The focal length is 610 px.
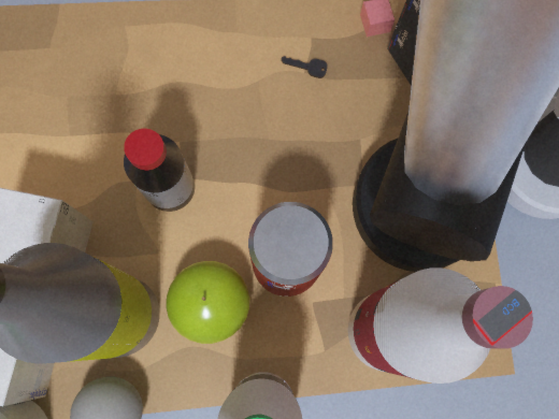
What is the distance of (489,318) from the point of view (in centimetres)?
28.7

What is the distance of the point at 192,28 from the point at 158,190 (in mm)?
209

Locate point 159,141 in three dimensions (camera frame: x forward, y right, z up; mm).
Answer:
(487, -93, 53)

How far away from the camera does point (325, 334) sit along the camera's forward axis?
57.9 cm

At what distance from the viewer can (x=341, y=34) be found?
2.121ft

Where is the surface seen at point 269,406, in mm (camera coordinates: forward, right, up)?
(397, -7, -128)

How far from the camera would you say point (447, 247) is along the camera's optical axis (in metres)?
0.492

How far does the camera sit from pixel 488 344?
0.934 feet

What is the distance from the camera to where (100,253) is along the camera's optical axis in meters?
0.593

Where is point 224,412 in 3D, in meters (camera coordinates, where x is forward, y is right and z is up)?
(0.422, -0.038, -0.139)

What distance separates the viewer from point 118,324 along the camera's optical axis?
43.7cm

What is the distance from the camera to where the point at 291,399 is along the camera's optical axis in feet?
1.407

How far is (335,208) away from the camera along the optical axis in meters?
0.606
